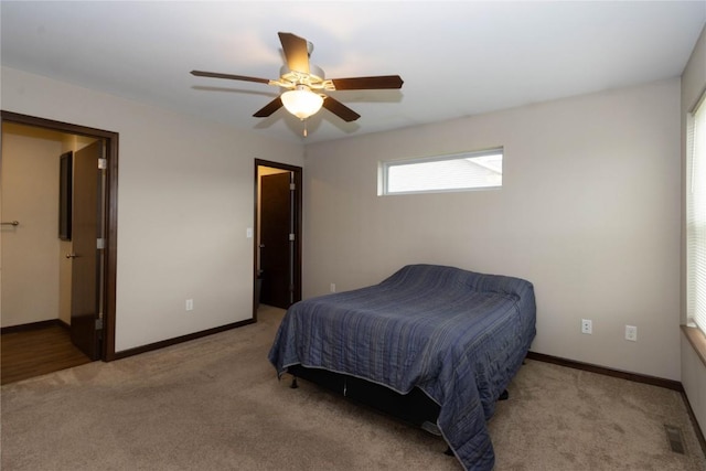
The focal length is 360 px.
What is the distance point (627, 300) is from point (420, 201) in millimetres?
2062

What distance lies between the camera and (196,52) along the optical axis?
7.88ft

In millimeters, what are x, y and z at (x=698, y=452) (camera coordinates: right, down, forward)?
(1893, 1189, 1952)

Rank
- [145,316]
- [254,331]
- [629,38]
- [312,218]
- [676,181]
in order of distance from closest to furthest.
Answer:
[629,38], [676,181], [145,316], [254,331], [312,218]

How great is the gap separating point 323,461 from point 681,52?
3.36 meters

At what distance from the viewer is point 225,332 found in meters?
4.11

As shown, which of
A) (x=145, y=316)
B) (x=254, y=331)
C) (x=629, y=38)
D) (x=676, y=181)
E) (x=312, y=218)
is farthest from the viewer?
(x=312, y=218)

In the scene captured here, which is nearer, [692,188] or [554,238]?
[692,188]

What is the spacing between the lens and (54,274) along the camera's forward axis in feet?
14.2

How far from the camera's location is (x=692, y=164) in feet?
7.99

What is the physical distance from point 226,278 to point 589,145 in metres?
3.91

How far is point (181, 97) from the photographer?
129 inches

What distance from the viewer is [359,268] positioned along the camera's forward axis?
14.9 feet

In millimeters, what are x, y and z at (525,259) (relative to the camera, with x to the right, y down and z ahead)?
(1628, 229, 3363)

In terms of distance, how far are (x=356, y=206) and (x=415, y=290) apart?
165cm

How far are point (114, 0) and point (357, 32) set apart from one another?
1.31m

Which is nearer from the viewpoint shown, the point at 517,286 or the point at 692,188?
the point at 692,188

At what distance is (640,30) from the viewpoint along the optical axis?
2098 millimetres

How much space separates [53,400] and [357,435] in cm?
214

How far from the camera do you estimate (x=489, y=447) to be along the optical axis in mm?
1793

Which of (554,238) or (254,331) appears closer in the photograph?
(554,238)

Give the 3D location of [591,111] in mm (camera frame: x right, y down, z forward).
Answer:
(2040, -1055, 3047)

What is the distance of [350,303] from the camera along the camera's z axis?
260 centimetres
